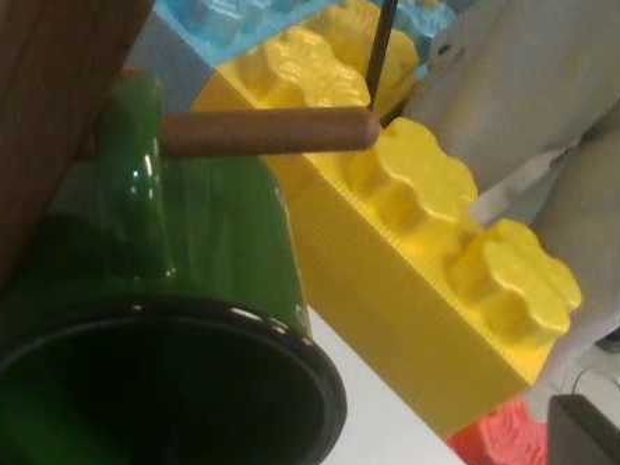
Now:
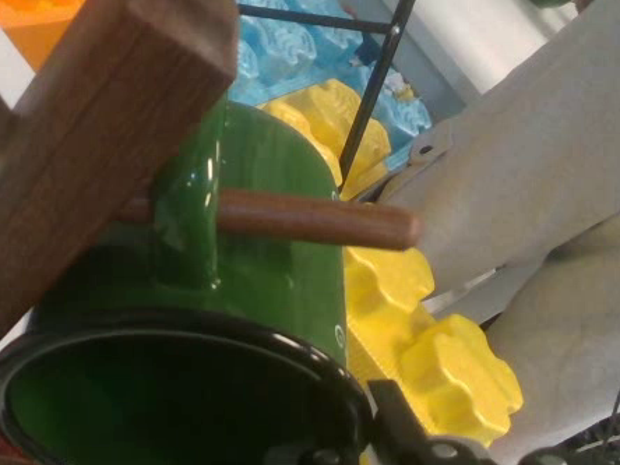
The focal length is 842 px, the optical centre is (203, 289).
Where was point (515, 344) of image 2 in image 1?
[563, 239]
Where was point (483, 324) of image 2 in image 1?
[532, 224]
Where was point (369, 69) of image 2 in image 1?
out of view
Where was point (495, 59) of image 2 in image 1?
out of view
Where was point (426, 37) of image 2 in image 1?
out of view
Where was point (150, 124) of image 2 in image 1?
[85, 59]
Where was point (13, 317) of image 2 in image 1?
[4, 267]
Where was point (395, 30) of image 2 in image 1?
out of view
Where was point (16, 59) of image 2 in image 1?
hidden
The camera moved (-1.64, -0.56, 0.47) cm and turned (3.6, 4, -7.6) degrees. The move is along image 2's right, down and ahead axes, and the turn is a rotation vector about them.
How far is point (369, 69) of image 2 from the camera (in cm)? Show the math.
Same point in image 1: out of view, so can't triangulate
Depth ≈ 112.2 cm
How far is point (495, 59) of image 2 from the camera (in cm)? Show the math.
Same point in image 1: out of view, so can't triangulate
Depth ≈ 131.1 cm
